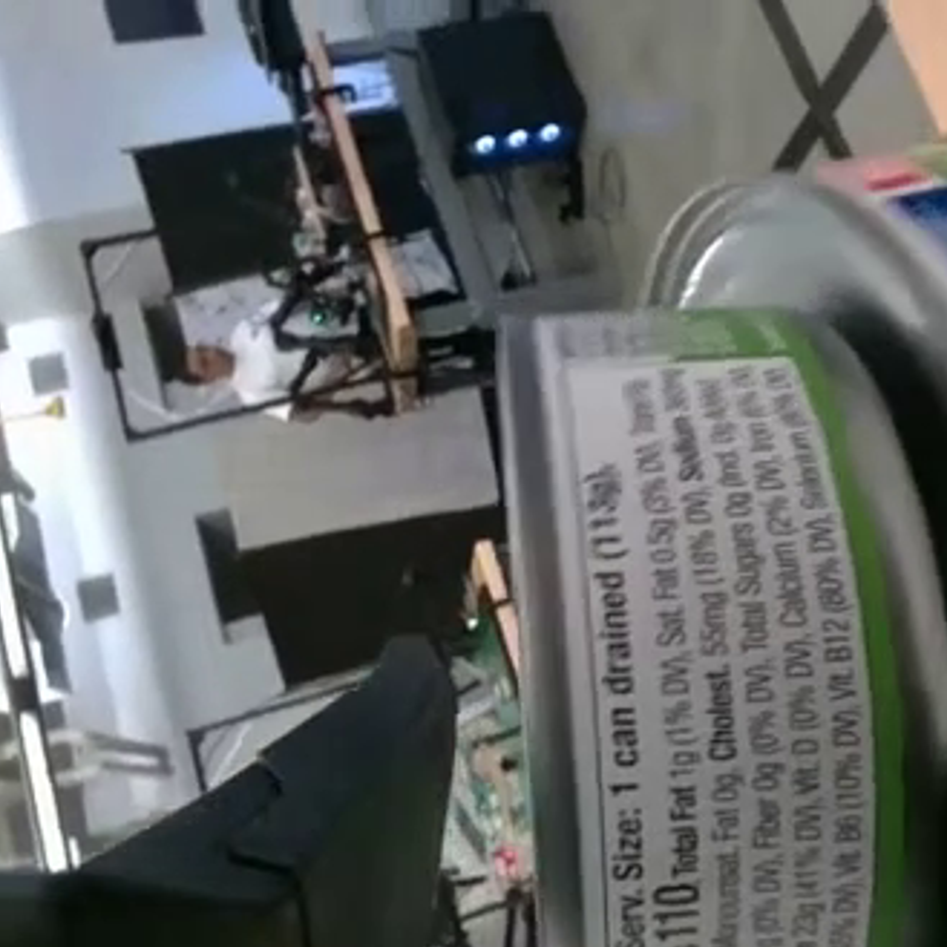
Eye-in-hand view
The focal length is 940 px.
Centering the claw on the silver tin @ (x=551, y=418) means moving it 10 millimeters to the left and 36 millimeters up.
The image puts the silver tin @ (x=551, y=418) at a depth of 83 millimeters.
